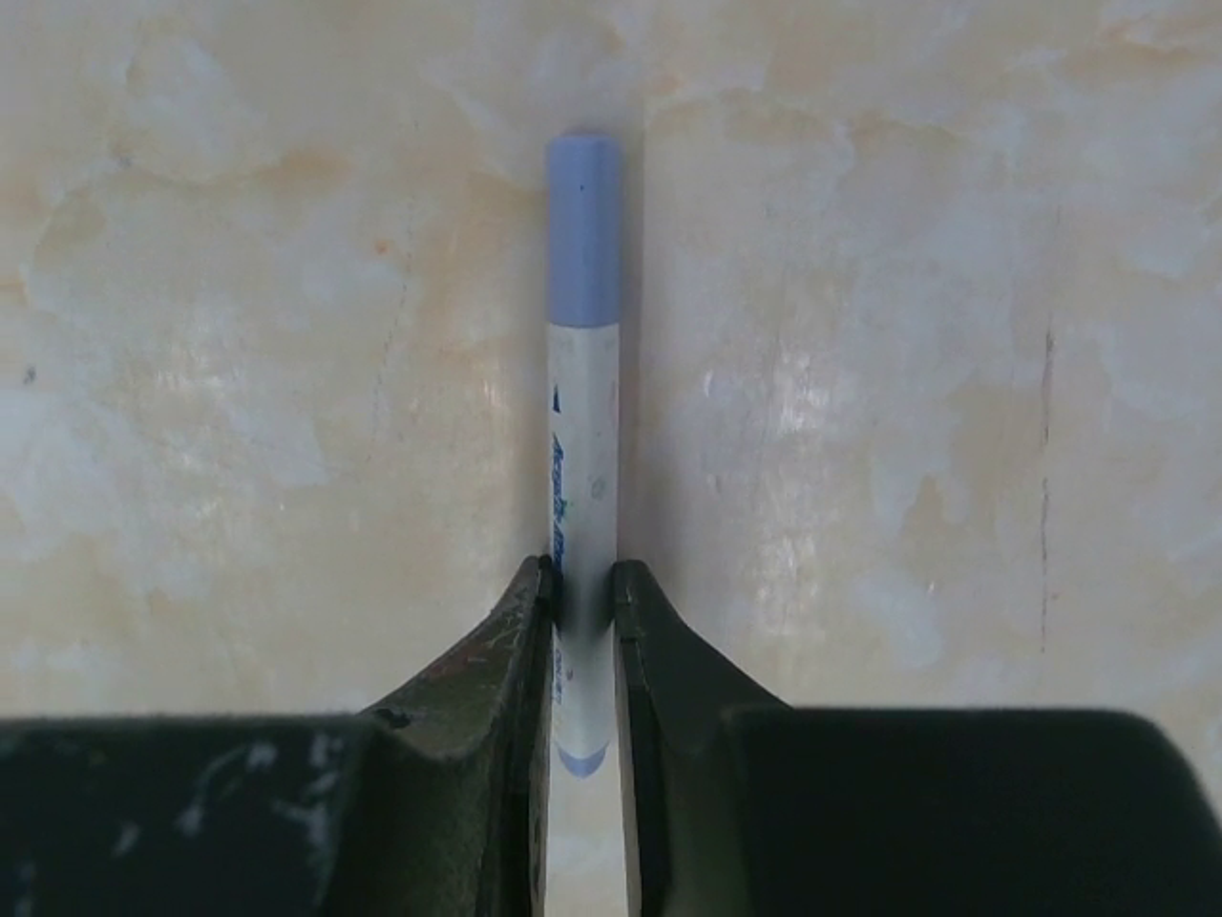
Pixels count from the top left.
Q1. Depth estimate for the white marker barrel, please. [cm]
A1. The white marker barrel has a depth from the camera of 12.1 centimetres.

Q2. How wide does the hand have to open to take the white marker barrel? [cm]
A2. Measured across, the white marker barrel comes to 1.2 centimetres.

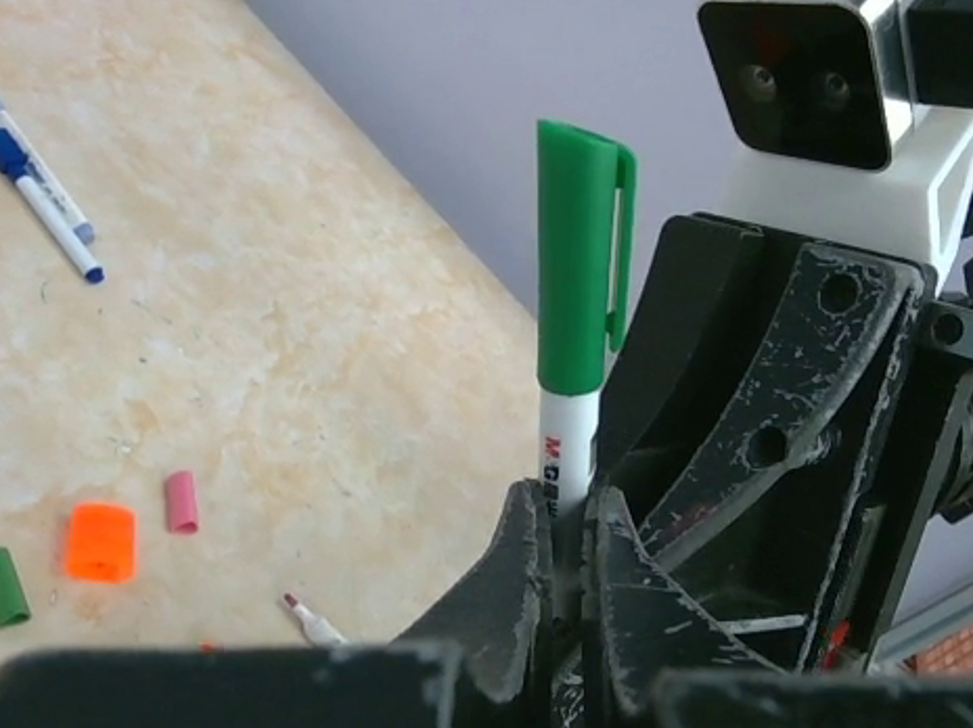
Q3. Depth estimate for the green cap at (589, 170), please. [cm]
A3. The green cap at (589, 170) has a depth from the camera of 11.3 centimetres.

Q4. How wide does the hand have to open to take the green cap at (589, 170)? [cm]
A4. Measured across, the green cap at (589, 170) comes to 1.4 centimetres.

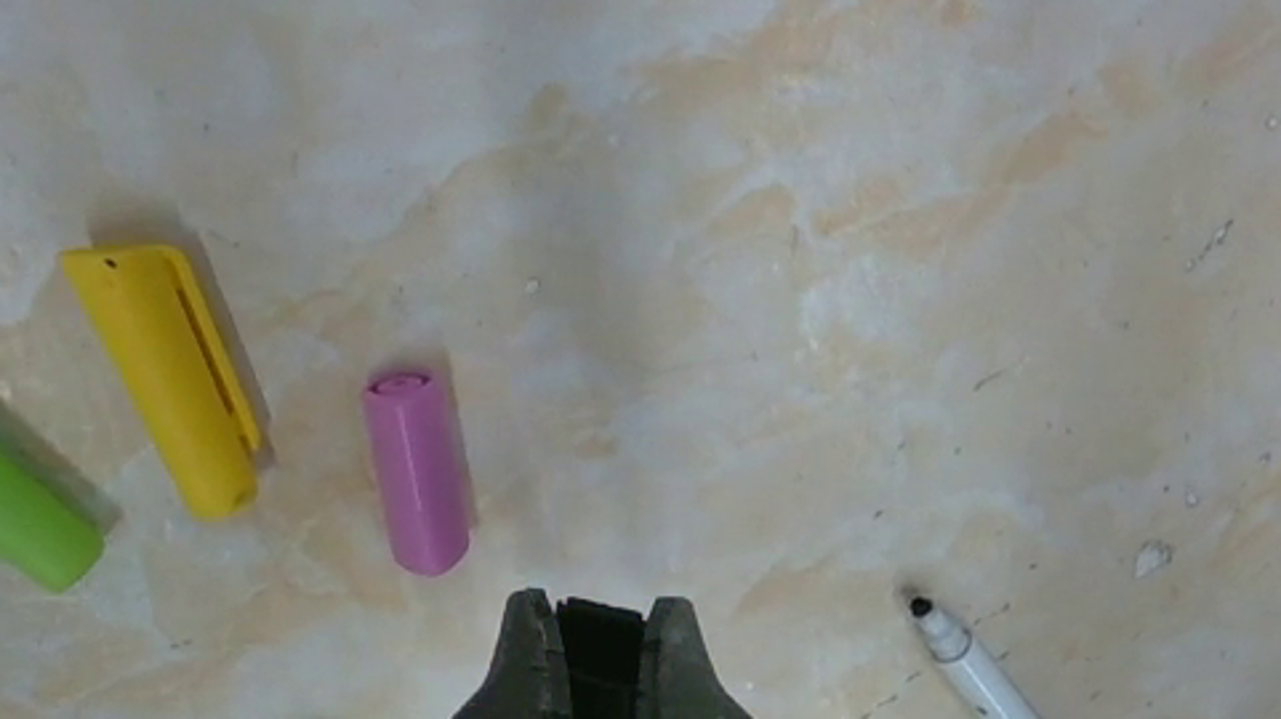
Q5. Depth estimate for the pink cap, please. [cm]
A5. The pink cap has a depth from the camera of 15.6 centimetres.

Q6. How wide does the hand have to open to take the highlighter at (145, 302)? [cm]
A6. Measured across, the highlighter at (145, 302) comes to 1.4 centimetres.

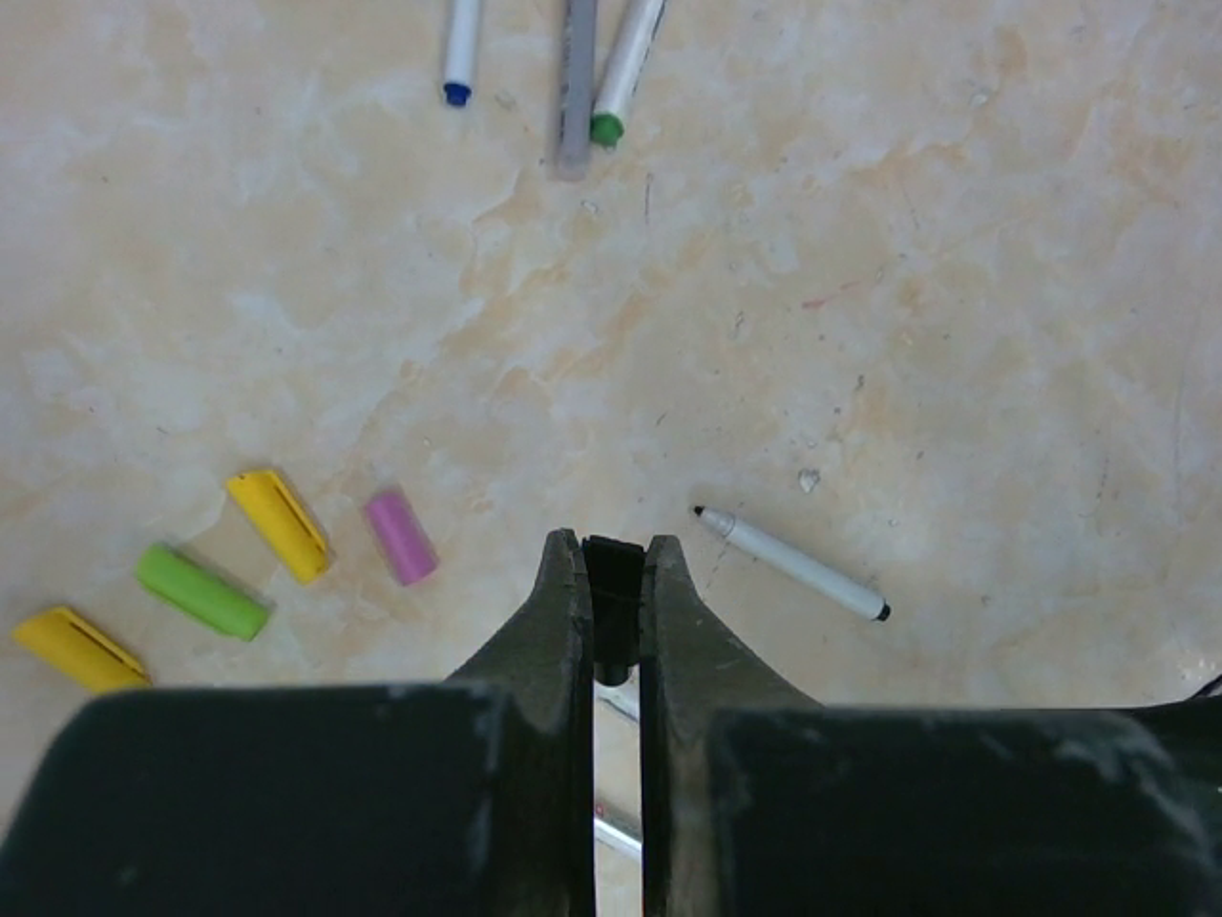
Q7. Depth estimate for the highlighter at (167, 574), please. [cm]
A7. The highlighter at (167, 574) has a depth from the camera of 23.2 centimetres.

